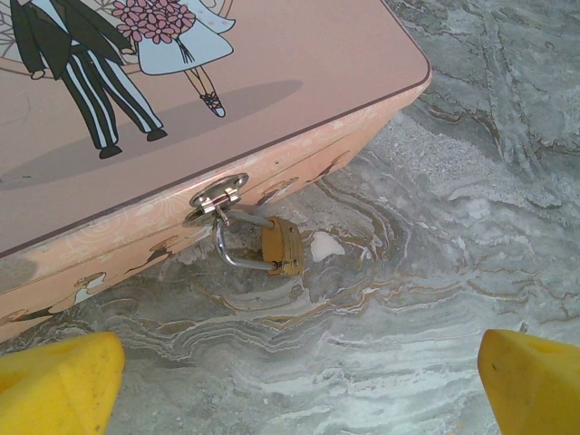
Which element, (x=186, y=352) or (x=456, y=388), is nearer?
(x=186, y=352)

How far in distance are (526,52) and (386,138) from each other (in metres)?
0.23

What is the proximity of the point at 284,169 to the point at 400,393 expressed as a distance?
142 millimetres

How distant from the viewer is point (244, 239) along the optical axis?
7.85 inches

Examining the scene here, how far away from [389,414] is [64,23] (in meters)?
0.23

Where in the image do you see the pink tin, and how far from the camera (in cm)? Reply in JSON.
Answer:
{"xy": [255, 82], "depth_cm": 13.3}

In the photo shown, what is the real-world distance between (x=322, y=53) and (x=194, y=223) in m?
0.09

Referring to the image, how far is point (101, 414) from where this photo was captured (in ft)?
0.28

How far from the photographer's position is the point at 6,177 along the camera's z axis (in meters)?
0.10

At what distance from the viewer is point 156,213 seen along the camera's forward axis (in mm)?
112

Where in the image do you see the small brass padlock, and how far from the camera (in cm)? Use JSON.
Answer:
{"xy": [283, 246], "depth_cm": 17.8}

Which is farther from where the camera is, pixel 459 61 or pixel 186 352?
pixel 459 61

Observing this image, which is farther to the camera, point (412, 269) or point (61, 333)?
point (412, 269)

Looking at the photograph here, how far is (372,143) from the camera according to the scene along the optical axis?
10.03 inches

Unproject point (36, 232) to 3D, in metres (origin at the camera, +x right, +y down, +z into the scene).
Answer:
(-0.068, 0.004, 0.093)

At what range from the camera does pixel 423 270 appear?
0.756 ft

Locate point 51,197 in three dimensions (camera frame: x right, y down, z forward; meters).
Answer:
(-0.067, -0.006, 0.097)

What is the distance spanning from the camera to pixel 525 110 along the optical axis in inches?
12.95

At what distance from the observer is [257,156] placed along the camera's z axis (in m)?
0.12
